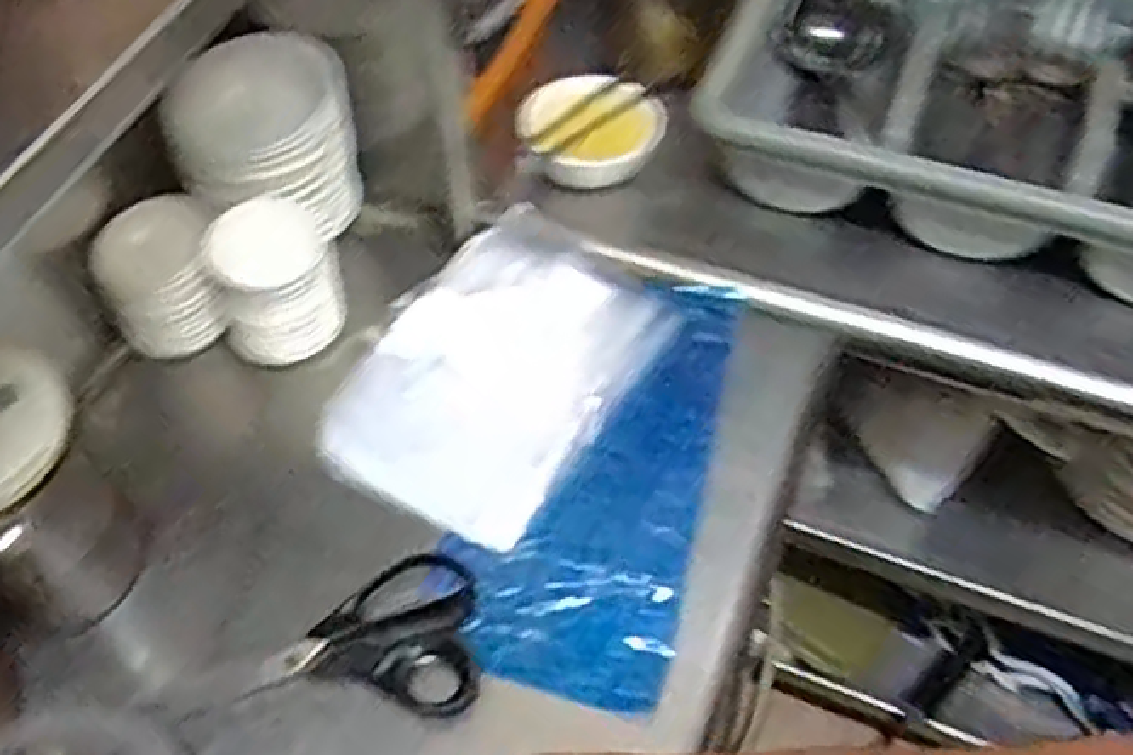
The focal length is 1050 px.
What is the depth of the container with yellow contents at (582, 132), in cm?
78.7
